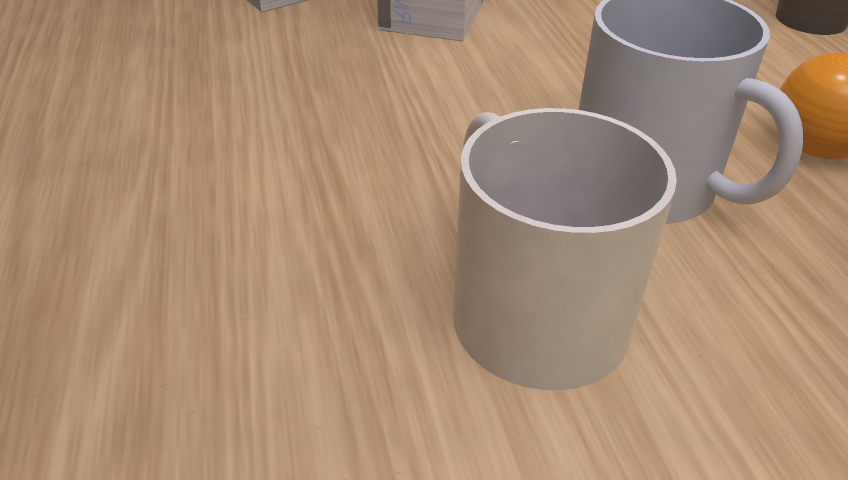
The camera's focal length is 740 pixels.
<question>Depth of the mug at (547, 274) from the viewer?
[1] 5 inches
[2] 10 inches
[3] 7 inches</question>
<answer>2</answer>
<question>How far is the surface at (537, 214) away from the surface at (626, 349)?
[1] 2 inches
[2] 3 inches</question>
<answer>2</answer>
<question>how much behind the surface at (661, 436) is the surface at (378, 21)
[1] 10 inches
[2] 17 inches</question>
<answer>1</answer>
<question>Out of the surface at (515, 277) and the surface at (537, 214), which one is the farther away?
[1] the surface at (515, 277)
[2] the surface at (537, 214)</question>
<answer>2</answer>
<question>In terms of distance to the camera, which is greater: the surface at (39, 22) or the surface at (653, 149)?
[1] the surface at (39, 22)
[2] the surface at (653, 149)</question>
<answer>1</answer>
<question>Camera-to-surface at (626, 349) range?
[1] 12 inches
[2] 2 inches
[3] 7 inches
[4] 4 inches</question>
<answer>1</answer>
